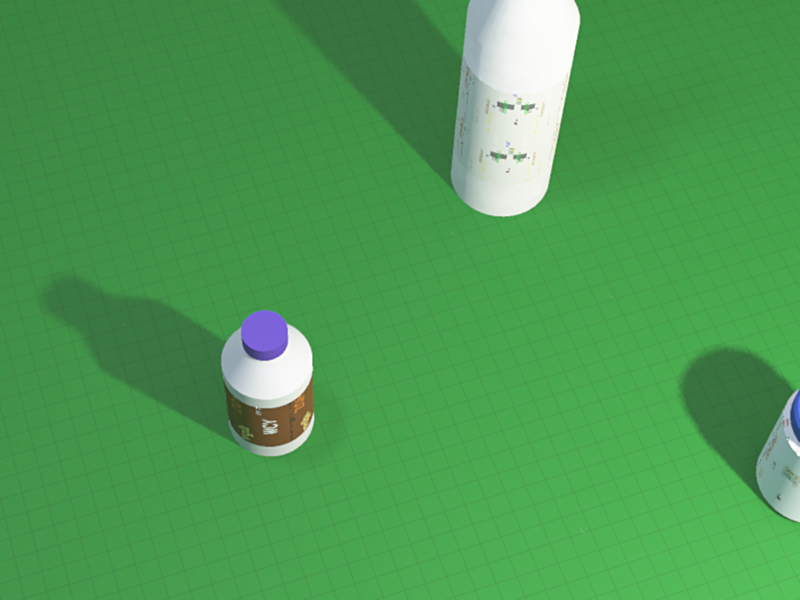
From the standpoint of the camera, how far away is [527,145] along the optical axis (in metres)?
1.15

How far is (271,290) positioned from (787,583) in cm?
42.0

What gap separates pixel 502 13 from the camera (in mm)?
1055

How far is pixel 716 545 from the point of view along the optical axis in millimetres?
1095

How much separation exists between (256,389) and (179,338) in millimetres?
142

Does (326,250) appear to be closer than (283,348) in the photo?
No

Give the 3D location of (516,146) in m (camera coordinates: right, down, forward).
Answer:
(0.083, -0.110, 1.151)

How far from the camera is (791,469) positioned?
1055 mm

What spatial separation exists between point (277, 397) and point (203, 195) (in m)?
0.24

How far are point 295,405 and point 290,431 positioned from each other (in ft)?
0.11

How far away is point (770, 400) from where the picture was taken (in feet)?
3.79

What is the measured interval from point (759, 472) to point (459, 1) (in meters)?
0.47

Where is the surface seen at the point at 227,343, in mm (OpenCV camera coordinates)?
(-114, 29, 1062)

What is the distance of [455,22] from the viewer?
1.32 meters

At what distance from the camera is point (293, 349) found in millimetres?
1045

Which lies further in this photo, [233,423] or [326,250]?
[326,250]

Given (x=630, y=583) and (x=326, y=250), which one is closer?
(x=630, y=583)

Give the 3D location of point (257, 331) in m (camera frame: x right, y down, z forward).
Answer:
(-0.091, 0.020, 1.028)

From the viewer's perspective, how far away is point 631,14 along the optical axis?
133.6 centimetres

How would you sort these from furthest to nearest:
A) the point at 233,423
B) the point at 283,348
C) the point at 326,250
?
the point at 326,250, the point at 233,423, the point at 283,348

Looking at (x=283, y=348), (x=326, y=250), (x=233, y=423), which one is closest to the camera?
(x=283, y=348)

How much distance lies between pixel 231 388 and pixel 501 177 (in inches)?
10.64

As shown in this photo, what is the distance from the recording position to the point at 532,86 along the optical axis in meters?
1.09
